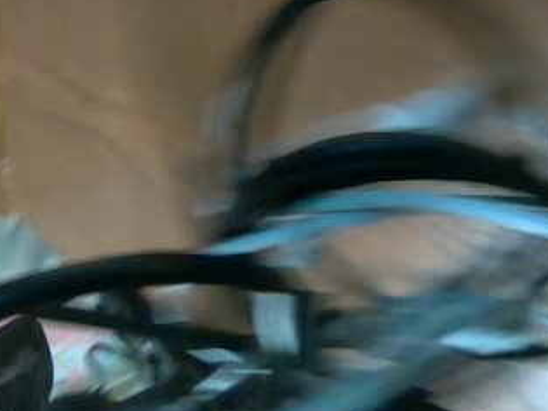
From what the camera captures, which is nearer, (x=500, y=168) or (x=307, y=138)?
(x=500, y=168)

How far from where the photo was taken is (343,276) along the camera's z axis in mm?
384

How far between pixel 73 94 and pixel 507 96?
1.703 ft

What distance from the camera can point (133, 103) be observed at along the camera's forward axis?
0.552 metres

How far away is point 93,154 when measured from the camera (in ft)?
2.112

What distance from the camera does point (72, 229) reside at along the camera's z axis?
29.04 inches

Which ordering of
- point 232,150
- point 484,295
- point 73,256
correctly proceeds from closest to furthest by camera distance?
point 484,295 < point 232,150 < point 73,256

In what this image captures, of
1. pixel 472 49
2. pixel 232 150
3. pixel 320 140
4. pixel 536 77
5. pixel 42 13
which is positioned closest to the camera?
pixel 536 77

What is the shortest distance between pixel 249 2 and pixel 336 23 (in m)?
0.085

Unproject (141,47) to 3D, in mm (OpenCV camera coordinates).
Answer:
(-121, -145, 520)

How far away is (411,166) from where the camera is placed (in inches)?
12.71

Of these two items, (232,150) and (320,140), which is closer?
(320,140)

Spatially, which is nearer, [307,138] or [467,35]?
[467,35]

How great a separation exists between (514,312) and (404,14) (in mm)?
171

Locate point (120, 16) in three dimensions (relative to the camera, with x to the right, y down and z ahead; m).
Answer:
(-0.145, -0.181, 0.538)

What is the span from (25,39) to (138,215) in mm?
319

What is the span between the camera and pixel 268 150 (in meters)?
0.416

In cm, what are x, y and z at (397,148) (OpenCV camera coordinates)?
(7.3, -3.4, 32.8)

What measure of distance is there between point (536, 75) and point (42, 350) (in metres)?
0.241

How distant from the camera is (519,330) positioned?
294 mm

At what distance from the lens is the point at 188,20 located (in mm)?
456

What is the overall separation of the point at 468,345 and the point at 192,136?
0.927ft

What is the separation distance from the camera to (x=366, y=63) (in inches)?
13.01
